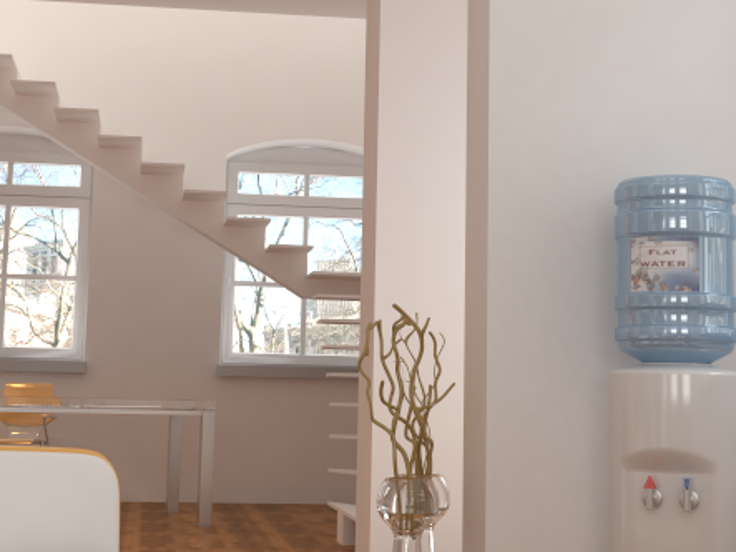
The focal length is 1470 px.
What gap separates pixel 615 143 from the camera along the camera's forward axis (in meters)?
4.93

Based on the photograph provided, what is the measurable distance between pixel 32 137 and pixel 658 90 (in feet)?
23.9

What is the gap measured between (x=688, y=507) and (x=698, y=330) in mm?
522

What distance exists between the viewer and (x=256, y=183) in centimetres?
1330

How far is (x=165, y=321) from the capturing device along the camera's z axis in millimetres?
11009

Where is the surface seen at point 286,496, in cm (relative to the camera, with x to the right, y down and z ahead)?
(-60, 162, 1105)

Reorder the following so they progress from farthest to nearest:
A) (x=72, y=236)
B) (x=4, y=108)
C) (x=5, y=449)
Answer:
(x=72, y=236) → (x=4, y=108) → (x=5, y=449)

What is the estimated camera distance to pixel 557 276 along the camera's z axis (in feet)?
15.9

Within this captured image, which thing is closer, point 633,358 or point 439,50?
point 633,358

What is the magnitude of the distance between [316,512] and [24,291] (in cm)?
405

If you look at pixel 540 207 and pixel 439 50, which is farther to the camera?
pixel 439 50

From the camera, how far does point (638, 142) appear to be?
4.94 meters

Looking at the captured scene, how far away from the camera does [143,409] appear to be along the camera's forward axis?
897 cm

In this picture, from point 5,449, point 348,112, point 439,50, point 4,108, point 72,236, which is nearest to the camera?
point 5,449

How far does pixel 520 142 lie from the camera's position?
4.88m

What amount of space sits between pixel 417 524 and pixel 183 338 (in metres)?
6.48

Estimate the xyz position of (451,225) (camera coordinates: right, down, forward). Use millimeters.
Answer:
(413, -253, 7332)

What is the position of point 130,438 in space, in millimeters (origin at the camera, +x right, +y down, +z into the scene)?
(-1743, 1182, 10908)

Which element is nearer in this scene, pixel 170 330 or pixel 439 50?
pixel 439 50

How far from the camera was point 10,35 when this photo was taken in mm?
10999

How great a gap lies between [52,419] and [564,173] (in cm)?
626

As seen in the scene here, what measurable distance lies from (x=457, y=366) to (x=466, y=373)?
2172 millimetres

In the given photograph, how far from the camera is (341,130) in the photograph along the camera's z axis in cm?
1131
